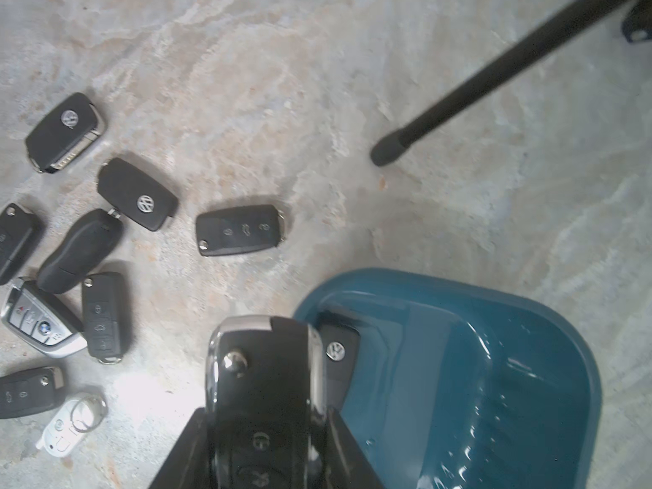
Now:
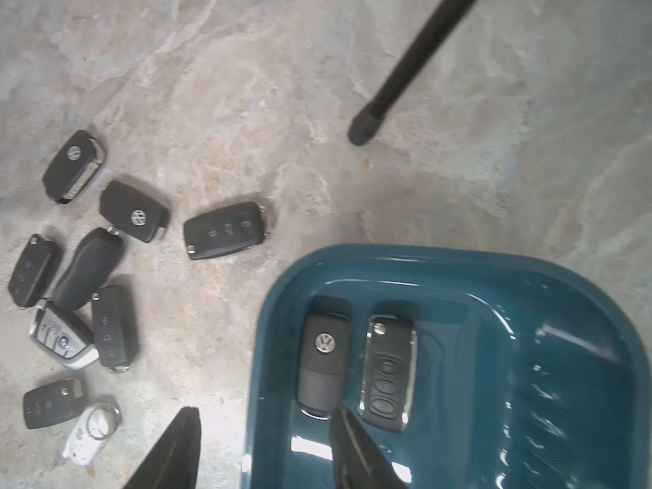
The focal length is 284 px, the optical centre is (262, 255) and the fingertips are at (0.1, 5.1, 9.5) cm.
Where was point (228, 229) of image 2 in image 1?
[245, 229]
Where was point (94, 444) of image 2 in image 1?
[76, 436]
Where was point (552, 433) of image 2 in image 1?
[509, 435]
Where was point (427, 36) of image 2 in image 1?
[471, 87]
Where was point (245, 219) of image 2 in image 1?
[264, 222]
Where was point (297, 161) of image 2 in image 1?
[317, 170]
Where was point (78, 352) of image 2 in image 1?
[62, 339]
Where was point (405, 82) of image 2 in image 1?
[440, 121]
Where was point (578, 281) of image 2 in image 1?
[561, 322]
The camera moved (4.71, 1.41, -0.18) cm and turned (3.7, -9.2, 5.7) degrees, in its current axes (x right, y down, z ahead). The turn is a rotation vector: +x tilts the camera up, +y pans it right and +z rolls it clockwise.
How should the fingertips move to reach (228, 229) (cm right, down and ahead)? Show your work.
Same point in image 1: (245, 229)
Lens distortion: small
With the camera's turn undone = (245, 229) rotated by (-3.7, 9.2, -5.7) degrees = (289, 247)
Disparity in x = 289 − 228 = 61 px
Pixels from centre = 289 − 262 = 27 px
Depth = (focal length × move right − pixels from centre × move ahead) ÷ disparity = (284 × 4.71 − 27 × (-0.18)) ÷ 61 = (1337.64 − (-4.86)) ÷ 61 = 1342.5 ÷ 61 = 22.0 cm
Right of the camera = (x − centre x) × depth ÷ focal length = (228 − 262) × 22.0 ÷ 284 = -2.6 cm
Down from the camera = (y − centre y) × depth ÷ focal length = (229 − 255) × 22.0 ÷ 284 = -2.0 cm
From the fingertips = (right, down, depth) − fingertips = (-2.6, -2.0, 22.0) − (0.1, 5.1, 9.5) = (-2.7, -7.1, 12.5) cm
Would closing now pinch that exact spot? no
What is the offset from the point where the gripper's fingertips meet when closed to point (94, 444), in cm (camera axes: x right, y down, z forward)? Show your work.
Same point in image 1: (76, 436)
Lens distortion: small
With the camera's turn undone = (76, 436) rotated by (-3.7, 9.2, -5.7) degrees = (147, 461)
Disparity in x = 147 − 94 = 53 px
Pixels from centre = 147 − 262 = -115 px
Depth = (focal length × move right − pixels from centre × move ahead) ÷ disparity = (284 × 4.71 − (-115) × (-0.18)) ÷ 53 = (1337.64 − 20.7) ÷ 53 = 1316.94 ÷ 53 = 24.8 cm
Right of the camera ≈ -14.6 cm
Down from the camera ≈ 15.3 cm
From the fingertips = (right, down, depth) − fingertips = (-14.6, 15.3, 24.8) − (0.1, 5.1, 9.5) = (-14.7, 10.2, 15.3) cm
Would closing now pinch that exact spot? no
